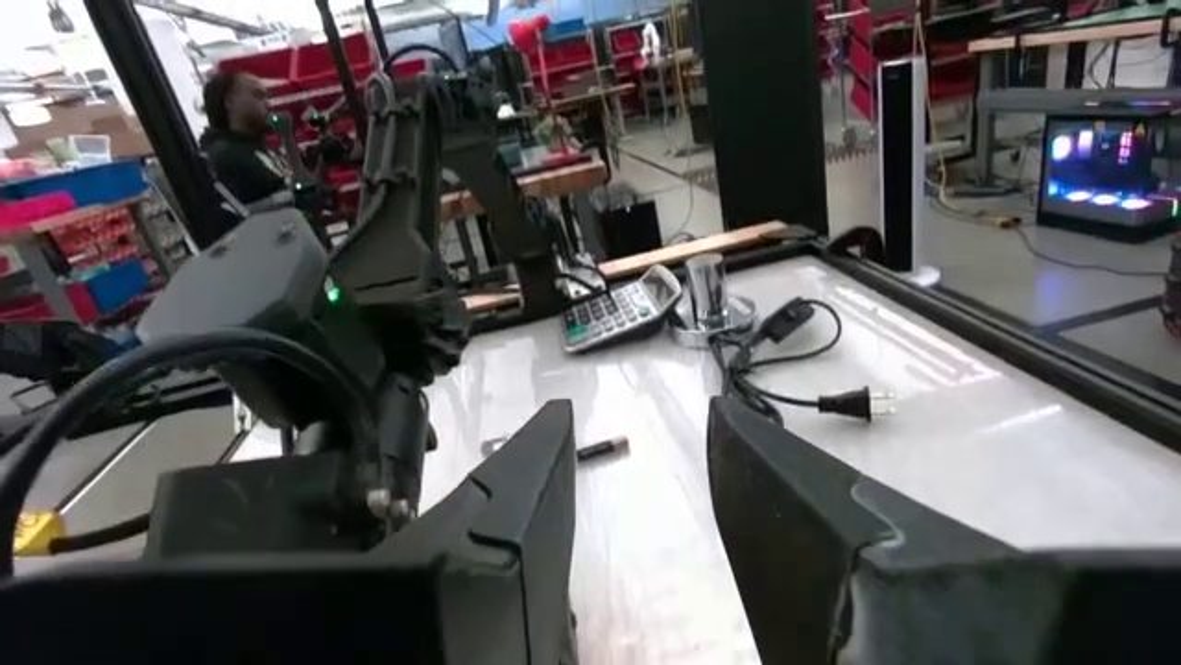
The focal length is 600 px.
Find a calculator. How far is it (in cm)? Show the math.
Position in the image: (620, 316)
Edge pixels: (562, 344), (680, 287)
Span in pixels = sqrt((680 - 562)^2 + (344 - 287)^2) = 131 px
Actual span: about 14.4 cm
Depth = focal length * actual span / span in pixels = 600 * 14.4 / 131 = 66.0 cm
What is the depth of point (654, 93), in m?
4.838
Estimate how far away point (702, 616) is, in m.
0.325
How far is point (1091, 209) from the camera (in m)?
2.711
